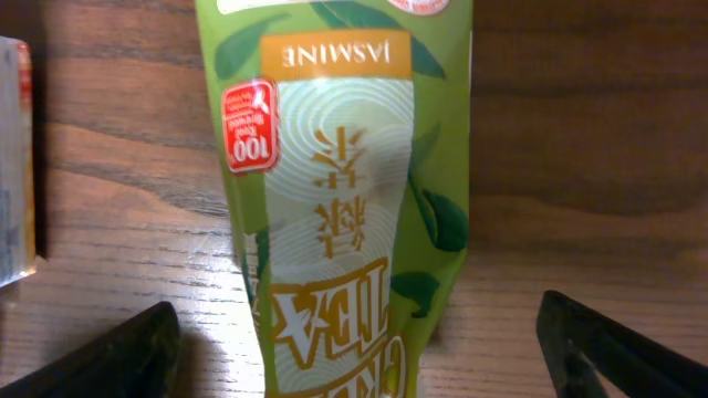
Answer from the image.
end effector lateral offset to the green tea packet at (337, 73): left: 0.2 centimeters
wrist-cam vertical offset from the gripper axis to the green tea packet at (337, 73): up: 6.5 centimeters
